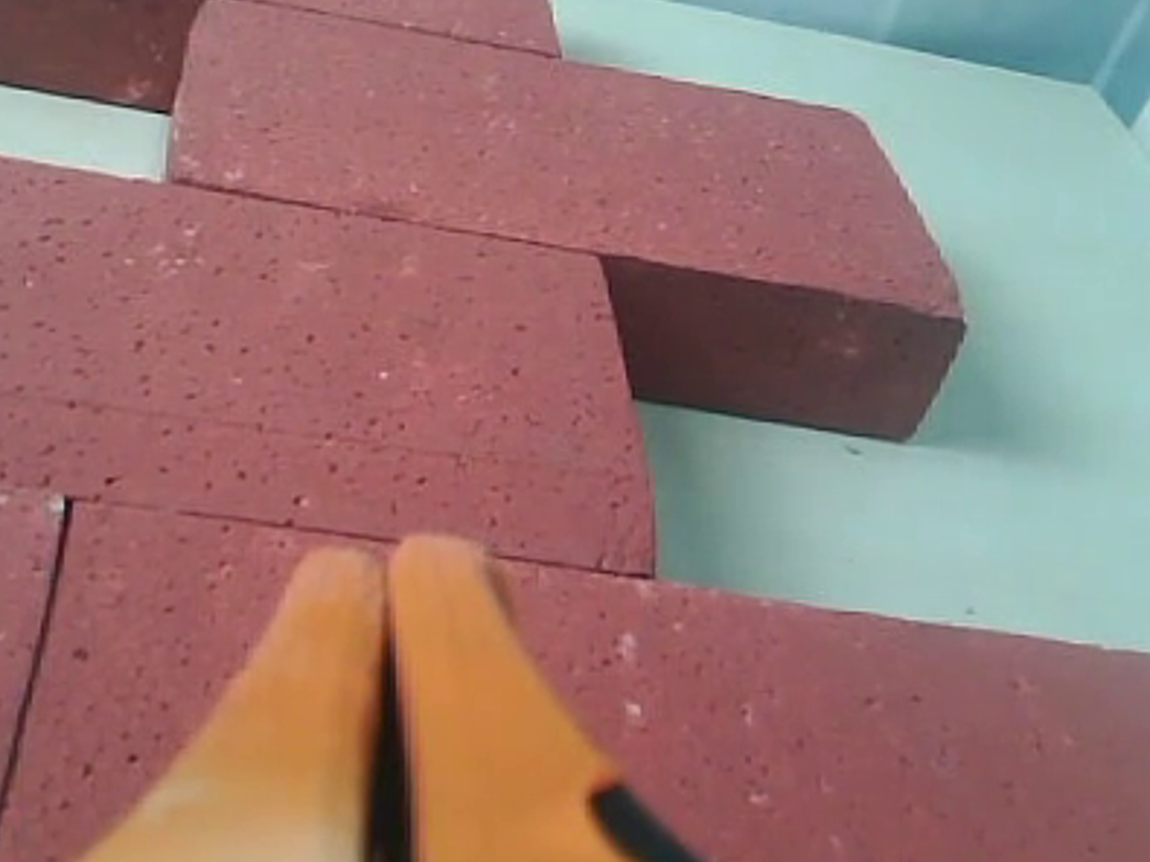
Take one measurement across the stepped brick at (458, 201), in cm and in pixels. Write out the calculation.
Physical size: about 23.0 cm
Edges: (173, 148), (960, 295)
Size in pixels = sqrt((960 - 173)^2 + (295 - 148)^2) = 801 px
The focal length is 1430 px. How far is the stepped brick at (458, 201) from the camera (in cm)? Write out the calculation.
Depth = focal length * physical size / size in pixels = 1430 * 23.0 / 801 = 41.1 cm
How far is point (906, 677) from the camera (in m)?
0.29
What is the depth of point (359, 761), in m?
0.08
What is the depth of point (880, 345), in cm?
41.9
